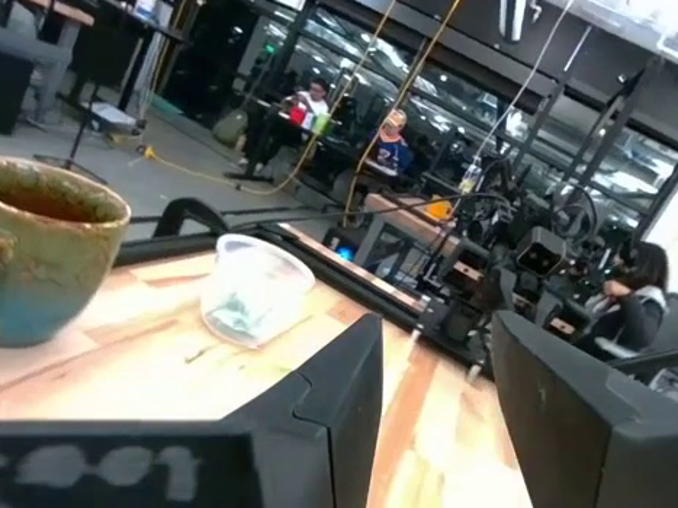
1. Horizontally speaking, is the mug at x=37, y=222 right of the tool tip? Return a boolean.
False
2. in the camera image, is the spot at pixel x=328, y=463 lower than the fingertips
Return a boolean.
True
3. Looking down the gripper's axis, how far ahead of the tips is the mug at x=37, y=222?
17.8 cm
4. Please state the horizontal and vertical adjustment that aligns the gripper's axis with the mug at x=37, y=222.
Left 23.4 cm, then down 2.6 cm
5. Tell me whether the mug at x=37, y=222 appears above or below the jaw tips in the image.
Above
